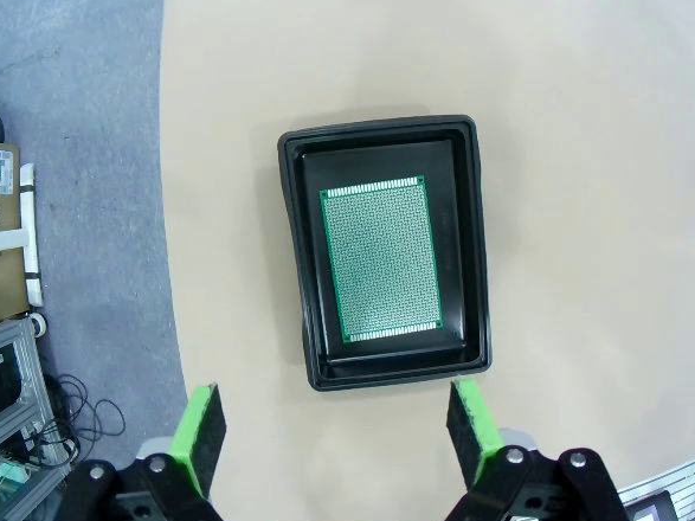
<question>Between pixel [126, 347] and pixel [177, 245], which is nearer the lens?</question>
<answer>pixel [177, 245]</answer>
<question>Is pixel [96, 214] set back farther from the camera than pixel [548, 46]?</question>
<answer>yes</answer>
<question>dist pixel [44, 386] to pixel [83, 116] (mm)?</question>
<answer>902</answer>
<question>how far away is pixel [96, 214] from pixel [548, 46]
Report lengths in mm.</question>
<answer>1281</answer>
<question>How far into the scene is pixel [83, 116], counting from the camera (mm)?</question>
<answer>1117</answer>
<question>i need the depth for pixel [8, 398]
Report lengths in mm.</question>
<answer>999</answer>
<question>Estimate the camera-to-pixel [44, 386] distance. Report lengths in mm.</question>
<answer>1132</answer>
